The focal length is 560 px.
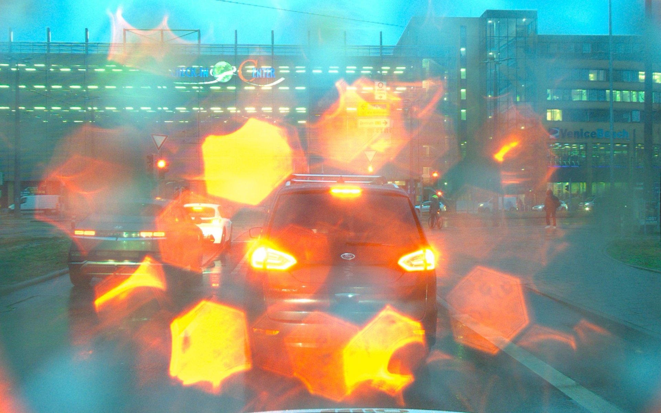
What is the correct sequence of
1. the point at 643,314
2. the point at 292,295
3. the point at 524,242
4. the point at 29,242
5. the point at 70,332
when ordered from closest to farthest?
1. the point at 292,295
2. the point at 643,314
3. the point at 70,332
4. the point at 524,242
5. the point at 29,242

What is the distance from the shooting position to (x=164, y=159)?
25616mm

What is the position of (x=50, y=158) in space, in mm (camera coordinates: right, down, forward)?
(-40772, -6028, 79476)

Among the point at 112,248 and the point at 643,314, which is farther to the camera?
the point at 112,248

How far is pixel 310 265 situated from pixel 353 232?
17.8 inches

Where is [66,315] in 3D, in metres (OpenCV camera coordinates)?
(-4.54, 1.81, 9.37)

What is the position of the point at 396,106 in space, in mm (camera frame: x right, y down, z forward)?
(2942, -4470, 27063)

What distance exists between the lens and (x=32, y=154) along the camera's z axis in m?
79.6

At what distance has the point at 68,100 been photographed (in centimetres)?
7970

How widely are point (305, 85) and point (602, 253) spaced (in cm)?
1656

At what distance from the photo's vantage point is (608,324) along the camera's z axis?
7.43m

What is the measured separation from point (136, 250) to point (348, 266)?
6.14m

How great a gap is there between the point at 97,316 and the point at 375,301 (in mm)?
6661

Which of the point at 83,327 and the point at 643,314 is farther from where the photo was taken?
the point at 83,327

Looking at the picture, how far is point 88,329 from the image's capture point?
9.46 m

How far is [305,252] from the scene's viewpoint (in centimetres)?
470

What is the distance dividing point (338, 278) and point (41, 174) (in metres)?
86.0

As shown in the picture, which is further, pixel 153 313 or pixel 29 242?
pixel 29 242

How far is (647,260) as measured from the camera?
1248 cm

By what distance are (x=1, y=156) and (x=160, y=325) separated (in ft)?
272

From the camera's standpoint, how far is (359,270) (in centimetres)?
471

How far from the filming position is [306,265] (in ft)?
15.4

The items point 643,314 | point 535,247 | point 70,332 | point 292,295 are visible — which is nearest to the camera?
point 292,295
